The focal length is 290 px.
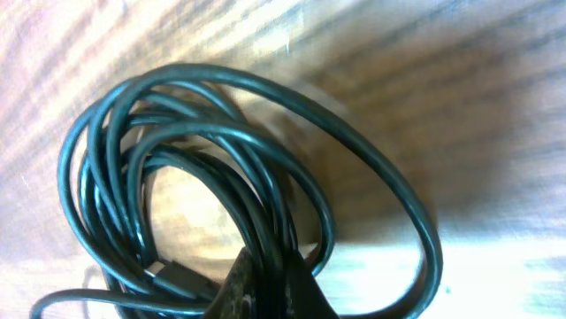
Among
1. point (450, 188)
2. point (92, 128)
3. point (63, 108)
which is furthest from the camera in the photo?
point (63, 108)

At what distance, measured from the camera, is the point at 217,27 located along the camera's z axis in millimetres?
92

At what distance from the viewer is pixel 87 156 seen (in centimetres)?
12.0

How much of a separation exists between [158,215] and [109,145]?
1.52 inches

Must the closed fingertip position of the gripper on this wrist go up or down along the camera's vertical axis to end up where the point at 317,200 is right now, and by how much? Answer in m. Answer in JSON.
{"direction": "up", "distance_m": 0.022}

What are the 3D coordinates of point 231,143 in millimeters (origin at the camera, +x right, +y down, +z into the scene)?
(-16, -5, 95)

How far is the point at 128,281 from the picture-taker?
128mm

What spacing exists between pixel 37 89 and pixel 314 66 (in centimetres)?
13.8

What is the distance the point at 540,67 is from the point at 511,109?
0.40 inches

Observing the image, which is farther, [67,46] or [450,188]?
[67,46]

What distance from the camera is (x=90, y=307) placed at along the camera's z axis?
0.181 metres

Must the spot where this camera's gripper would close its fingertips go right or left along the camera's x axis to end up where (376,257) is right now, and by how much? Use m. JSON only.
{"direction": "right", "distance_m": 0.032}

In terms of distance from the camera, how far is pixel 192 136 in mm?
108

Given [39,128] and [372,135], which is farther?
[39,128]

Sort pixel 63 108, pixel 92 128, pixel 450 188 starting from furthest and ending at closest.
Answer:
pixel 63 108 > pixel 92 128 > pixel 450 188

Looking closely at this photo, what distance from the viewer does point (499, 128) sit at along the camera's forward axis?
2.82 inches

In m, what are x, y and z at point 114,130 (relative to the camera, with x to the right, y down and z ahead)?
(-0.062, -0.010, 0.106)

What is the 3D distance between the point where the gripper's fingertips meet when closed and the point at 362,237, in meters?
0.029

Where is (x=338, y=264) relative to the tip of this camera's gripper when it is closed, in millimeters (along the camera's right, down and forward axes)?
(21, 3, 7)

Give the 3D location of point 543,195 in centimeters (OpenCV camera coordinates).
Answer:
(6.7, 1.0, 7.2)

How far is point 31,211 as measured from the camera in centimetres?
17.4

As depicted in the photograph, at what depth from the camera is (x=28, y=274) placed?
0.202m

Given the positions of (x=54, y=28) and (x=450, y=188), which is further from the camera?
(x=54, y=28)

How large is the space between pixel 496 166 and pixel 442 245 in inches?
1.09

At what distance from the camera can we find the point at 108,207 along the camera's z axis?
0.124m

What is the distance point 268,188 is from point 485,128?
0.063m

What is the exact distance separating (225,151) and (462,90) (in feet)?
0.249
